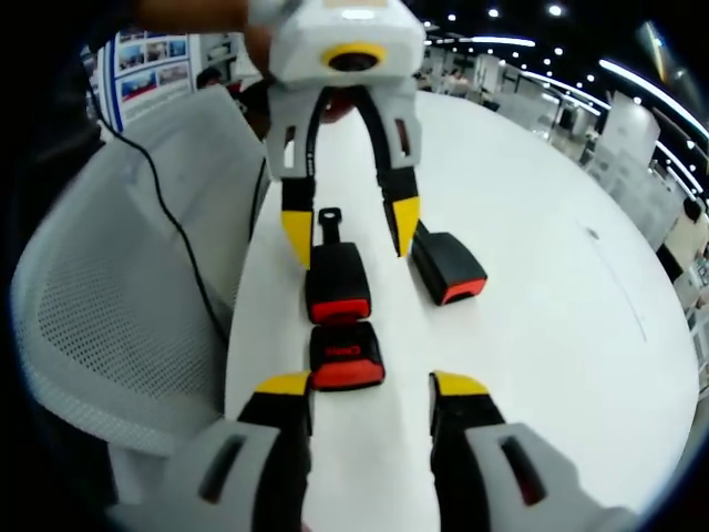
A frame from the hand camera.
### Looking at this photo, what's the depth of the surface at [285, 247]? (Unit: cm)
It's about 24.3 cm away.

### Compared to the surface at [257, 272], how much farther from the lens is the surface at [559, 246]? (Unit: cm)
It's 4.7 cm farther away.

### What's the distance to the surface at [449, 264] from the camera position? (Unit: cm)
I'd say 19.5 cm.

